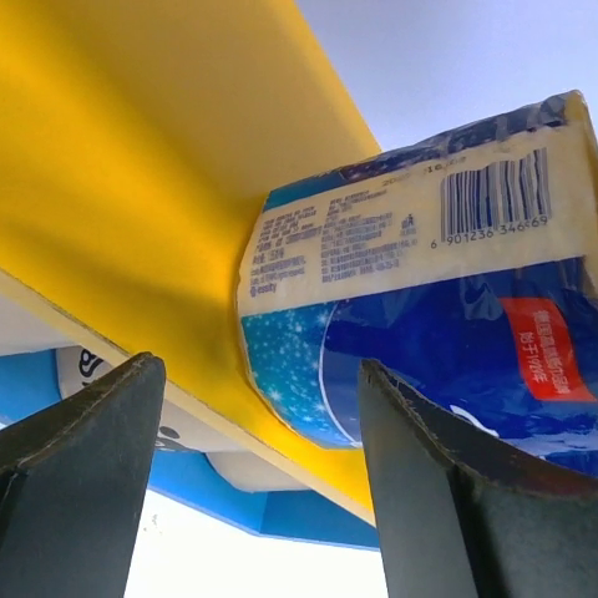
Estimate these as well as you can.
- the yellow board seen at <67, 136> lateral side: left
- fingertips to the yellow board seen at <67, 136> along approach axis (cm): 4.2
